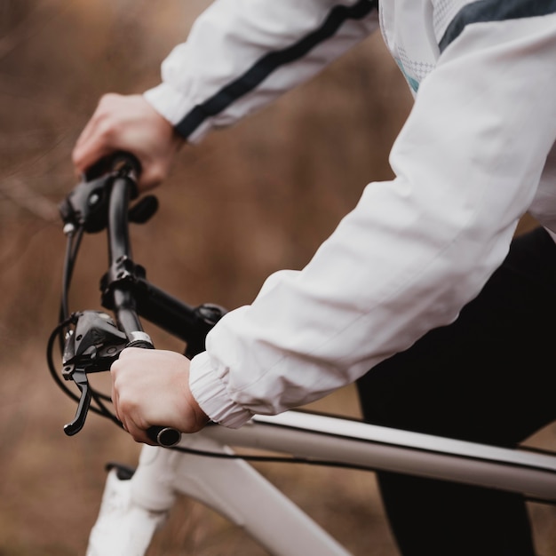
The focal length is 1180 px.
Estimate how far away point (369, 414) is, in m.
1.661
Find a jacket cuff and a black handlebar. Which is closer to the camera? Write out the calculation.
Jacket cuff: at (214, 394), depth ≈ 120.2 cm
Black handlebar: at (121, 289), depth ≈ 141.5 cm
Compare the depths: 120.2 < 141.5
Answer: jacket cuff
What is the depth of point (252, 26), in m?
1.609
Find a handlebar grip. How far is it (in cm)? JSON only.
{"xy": [155, 431], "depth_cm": 122.2}
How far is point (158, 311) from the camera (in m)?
1.451
